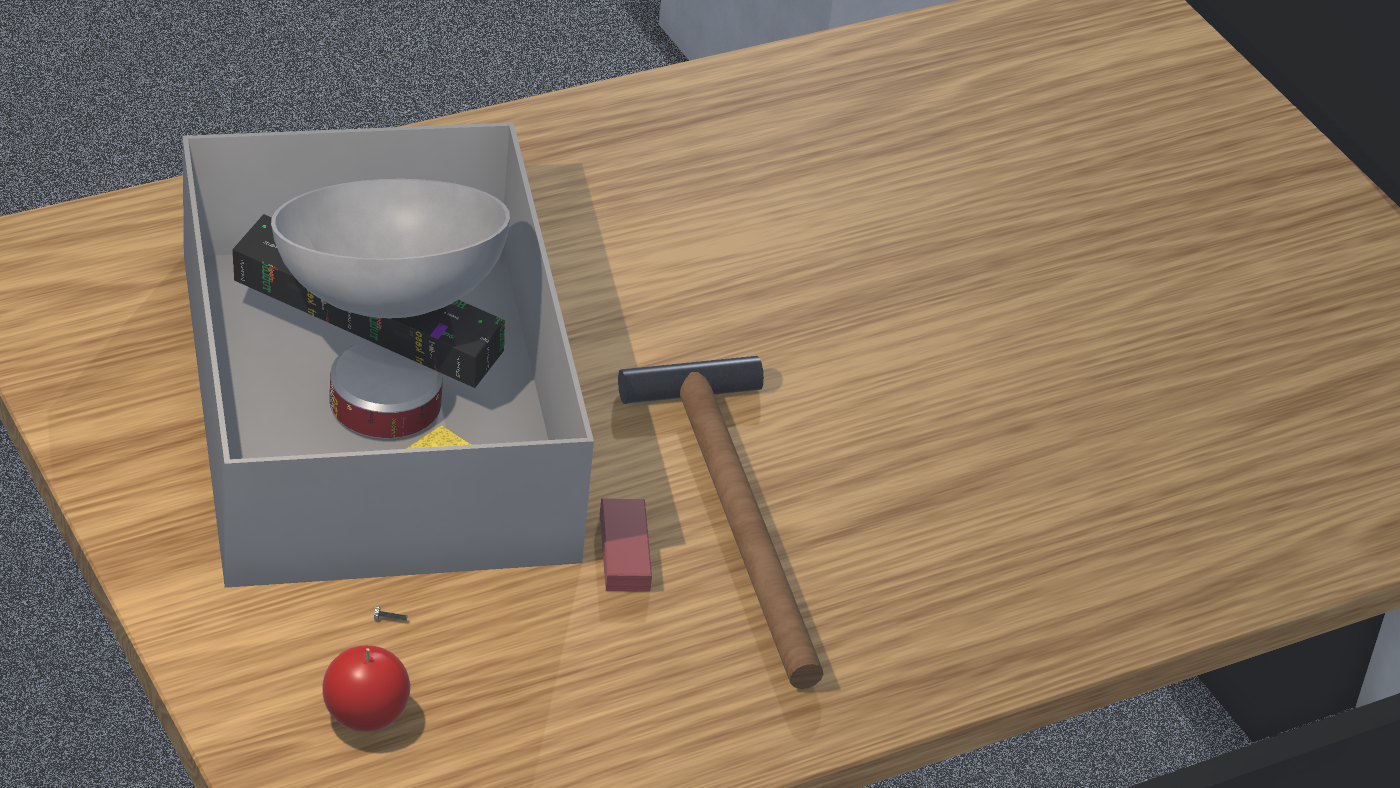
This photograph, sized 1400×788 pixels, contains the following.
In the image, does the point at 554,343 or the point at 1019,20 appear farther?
the point at 1019,20

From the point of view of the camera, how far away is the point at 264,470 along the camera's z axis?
91.02 inches

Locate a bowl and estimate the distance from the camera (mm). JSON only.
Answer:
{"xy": [391, 233], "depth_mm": 2549}

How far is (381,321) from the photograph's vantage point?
8.241 feet

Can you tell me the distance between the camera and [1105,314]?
106.68 inches

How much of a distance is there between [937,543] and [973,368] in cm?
21.0

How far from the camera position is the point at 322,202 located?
2529 mm

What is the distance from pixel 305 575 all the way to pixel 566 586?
0.19 metres

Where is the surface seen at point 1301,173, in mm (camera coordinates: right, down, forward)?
(522, -191, 2883)

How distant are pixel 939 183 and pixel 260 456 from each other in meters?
0.67

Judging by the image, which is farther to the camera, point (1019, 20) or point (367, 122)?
point (367, 122)

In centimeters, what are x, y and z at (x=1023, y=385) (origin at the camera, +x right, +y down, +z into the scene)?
(25.6, -0.7, 263.2)

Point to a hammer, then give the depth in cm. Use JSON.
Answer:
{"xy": [733, 490], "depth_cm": 247.0}

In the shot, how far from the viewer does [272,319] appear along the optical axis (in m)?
2.60

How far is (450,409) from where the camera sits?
2.54 m

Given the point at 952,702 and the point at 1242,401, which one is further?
the point at 1242,401

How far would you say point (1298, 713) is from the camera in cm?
337.1

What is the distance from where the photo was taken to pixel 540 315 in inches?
99.59

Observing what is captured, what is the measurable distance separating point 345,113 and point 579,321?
146.0 centimetres
